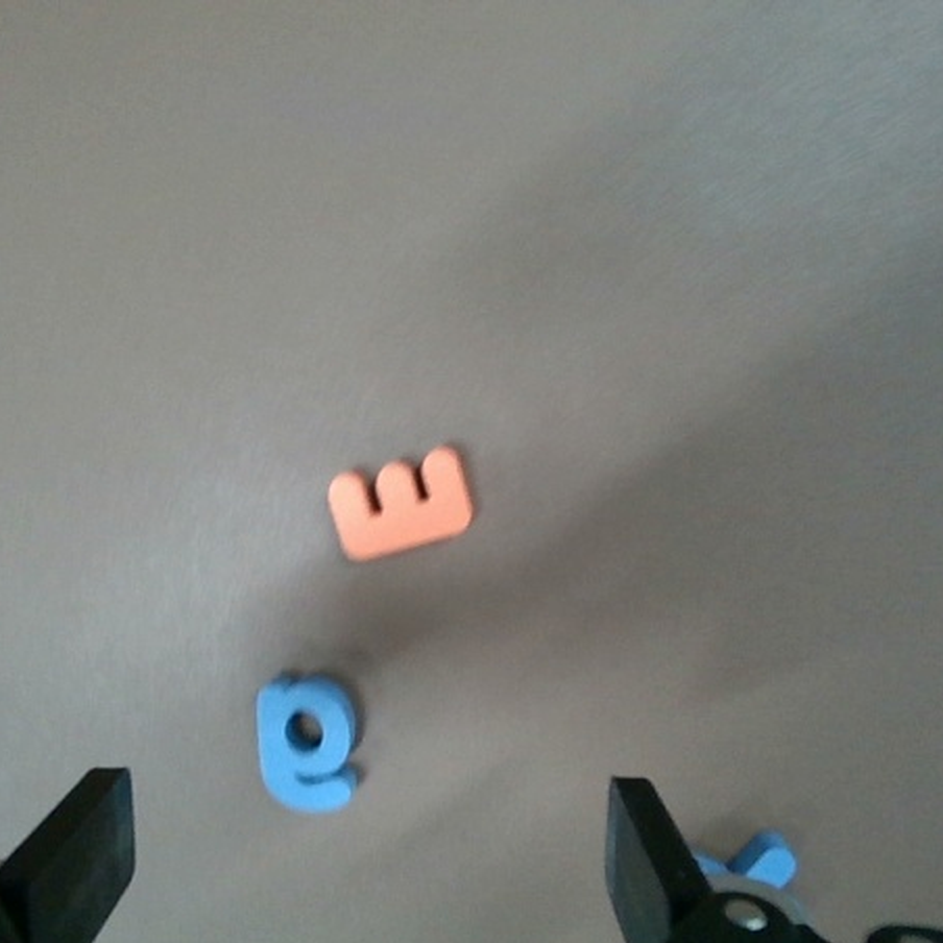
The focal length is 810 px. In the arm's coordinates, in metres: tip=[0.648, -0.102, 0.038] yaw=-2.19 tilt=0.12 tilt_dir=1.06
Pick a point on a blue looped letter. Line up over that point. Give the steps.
Blue looped letter: at (305, 772)
Spot straight below the gripper: (401, 734)
Offset right in the picture ≈ -0.024 m
Offset up in the picture ≈ -0.008 m
Picture right, in the arm's axes = (cos(yaw), sin(yaw)) = (cos(-2.19), sin(-2.19)) = (-0.580, -0.814)
Picture up, in the arm's axes = (-sin(yaw), cos(yaw)) = (0.814, -0.580)
Move = offset right * picture right + offset up * picture up = -0.024 * (-0.580, -0.814) + (-0.008) * (0.814, -0.580) = (0.007, 0.024) m
Target = tip + move = (0.648, -0.102) + (0.007, 0.024) = (0.655, -0.078) m
Distance to move = sqrt(0.007^2 + 0.024^2) = 0.025 m
Lined up to begin with (within 0.02 m)? 0.025 >= 0.02, so no
